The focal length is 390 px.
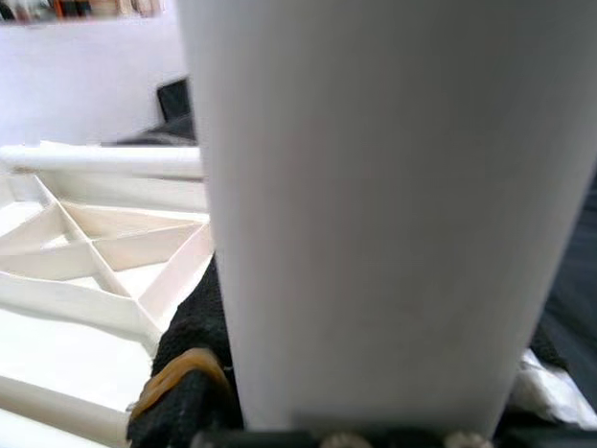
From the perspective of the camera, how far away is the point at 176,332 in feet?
0.227

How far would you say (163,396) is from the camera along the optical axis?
0.067 meters

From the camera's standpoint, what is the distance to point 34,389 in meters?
0.170

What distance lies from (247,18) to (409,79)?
0.020 meters

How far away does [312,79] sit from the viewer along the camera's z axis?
45 millimetres

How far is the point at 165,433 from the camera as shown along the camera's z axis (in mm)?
63

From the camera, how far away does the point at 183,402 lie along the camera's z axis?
0.066 metres

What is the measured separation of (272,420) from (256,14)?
6.6cm

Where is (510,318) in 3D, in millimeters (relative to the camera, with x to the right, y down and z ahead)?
(33, 15, 60)

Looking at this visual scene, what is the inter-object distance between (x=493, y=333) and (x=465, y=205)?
0.96 inches

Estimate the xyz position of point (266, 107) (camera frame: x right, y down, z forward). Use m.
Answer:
(-0.004, -0.015, 0.048)

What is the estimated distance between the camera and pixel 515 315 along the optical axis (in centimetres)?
6.0

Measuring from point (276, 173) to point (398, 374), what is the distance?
3.8cm

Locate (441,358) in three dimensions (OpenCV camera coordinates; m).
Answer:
(0.023, 0.021, 0.061)

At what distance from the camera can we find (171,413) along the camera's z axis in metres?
0.065

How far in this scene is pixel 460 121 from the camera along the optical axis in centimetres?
4.5

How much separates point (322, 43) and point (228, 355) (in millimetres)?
54
